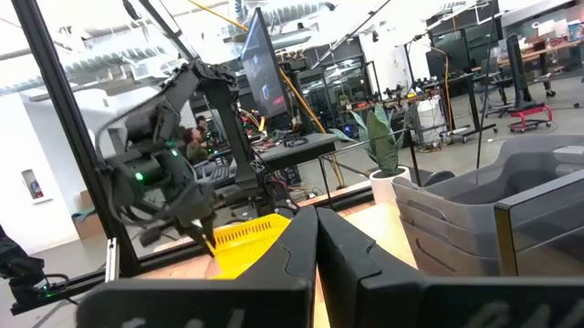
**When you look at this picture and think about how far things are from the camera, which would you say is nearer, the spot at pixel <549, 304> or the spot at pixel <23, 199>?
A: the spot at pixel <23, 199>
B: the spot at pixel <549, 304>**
B

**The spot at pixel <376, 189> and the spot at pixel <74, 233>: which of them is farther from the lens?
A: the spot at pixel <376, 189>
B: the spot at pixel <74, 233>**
B

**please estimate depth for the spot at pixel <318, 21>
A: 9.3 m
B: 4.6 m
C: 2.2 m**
B

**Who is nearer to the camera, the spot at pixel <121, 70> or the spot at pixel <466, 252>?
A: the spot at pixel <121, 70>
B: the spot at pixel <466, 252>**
B

